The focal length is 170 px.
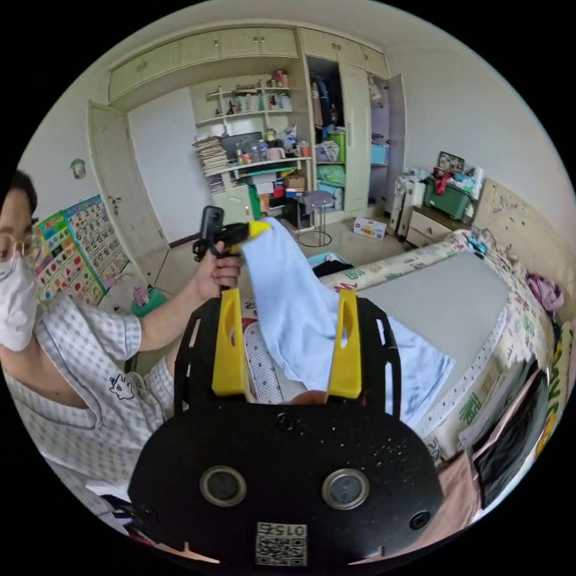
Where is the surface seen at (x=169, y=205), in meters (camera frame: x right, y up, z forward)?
(-1.853, 1.373, 2.119)

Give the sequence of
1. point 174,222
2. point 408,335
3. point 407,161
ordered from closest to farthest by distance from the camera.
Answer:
point 408,335 → point 407,161 → point 174,222

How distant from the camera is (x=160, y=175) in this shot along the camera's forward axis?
1.78 metres

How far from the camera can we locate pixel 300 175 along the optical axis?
2.02 meters

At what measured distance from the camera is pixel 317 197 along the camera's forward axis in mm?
1624

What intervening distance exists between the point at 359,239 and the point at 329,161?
1.16 meters

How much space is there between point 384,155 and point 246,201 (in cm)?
232.9

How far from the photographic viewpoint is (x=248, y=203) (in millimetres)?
1939

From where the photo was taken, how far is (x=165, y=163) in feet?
5.55

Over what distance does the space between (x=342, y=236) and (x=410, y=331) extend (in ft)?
6.32

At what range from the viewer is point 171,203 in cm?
212.0

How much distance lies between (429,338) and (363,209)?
267.9 centimetres

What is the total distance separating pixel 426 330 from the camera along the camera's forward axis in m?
0.46

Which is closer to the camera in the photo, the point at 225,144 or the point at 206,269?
the point at 206,269

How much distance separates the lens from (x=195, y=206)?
2.29 metres

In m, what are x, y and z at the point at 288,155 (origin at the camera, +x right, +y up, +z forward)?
(0.034, 1.721, 1.741)

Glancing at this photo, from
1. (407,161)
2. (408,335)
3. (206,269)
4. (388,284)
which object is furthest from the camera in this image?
(407,161)

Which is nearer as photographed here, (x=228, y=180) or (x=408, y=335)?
(x=408, y=335)

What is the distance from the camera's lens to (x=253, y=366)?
442 mm

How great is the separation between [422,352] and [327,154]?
2422 mm

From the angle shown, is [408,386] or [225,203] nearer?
[408,386]

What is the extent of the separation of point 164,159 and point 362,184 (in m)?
3.03

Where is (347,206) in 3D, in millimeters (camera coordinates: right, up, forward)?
(960, 1324, 2350)
